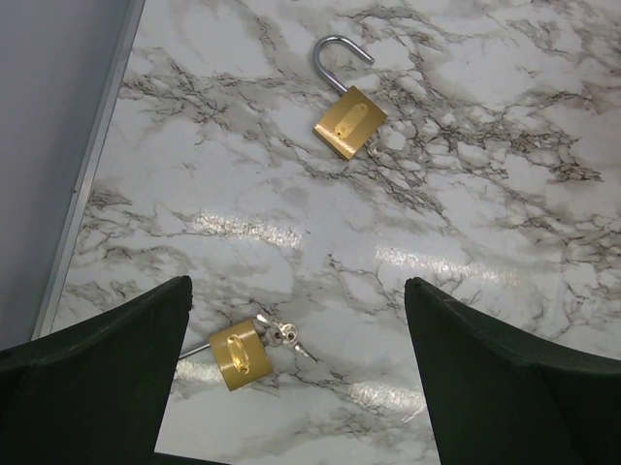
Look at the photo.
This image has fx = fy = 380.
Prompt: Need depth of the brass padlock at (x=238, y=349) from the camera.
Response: 14.2 inches

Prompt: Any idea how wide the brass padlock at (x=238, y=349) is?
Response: 1.8 inches

